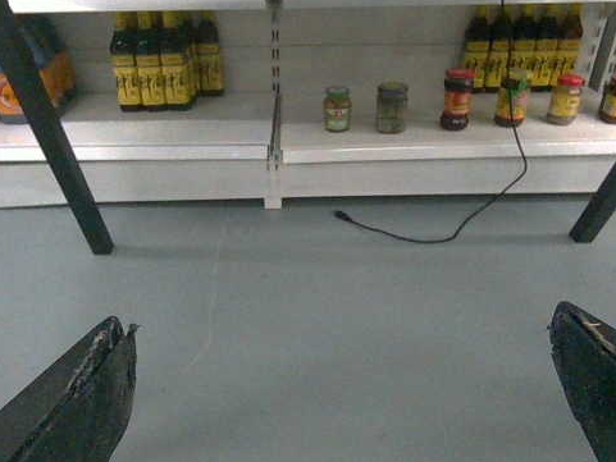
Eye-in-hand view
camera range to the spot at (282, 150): 1.2 meters
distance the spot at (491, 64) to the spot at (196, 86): 0.8 meters
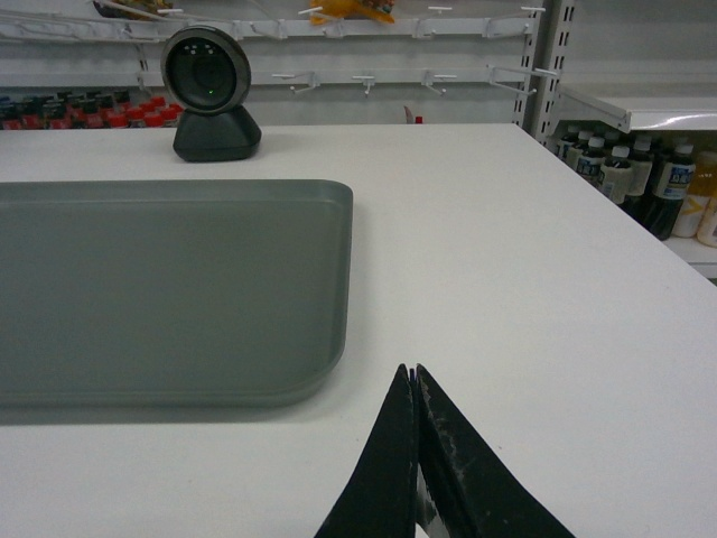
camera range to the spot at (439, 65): 1.1 meters
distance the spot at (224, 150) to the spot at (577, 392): 0.4 meters
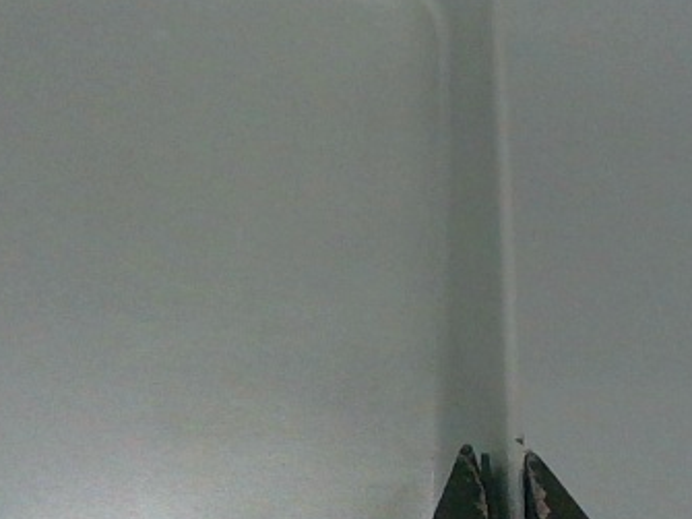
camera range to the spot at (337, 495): 0.1 meters
